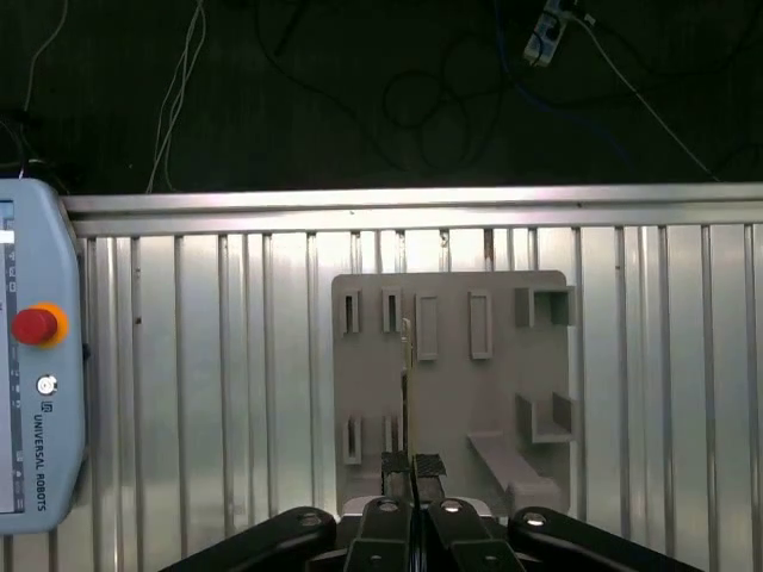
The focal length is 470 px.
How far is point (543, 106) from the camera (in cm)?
125.0
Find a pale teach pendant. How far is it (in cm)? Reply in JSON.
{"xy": [36, 452], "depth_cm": 38.8}
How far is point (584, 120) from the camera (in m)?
1.252
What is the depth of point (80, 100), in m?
1.249
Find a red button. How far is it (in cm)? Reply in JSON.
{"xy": [36, 324], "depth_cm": 37.0}
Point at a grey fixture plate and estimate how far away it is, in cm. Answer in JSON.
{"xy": [453, 405], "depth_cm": 41.6}
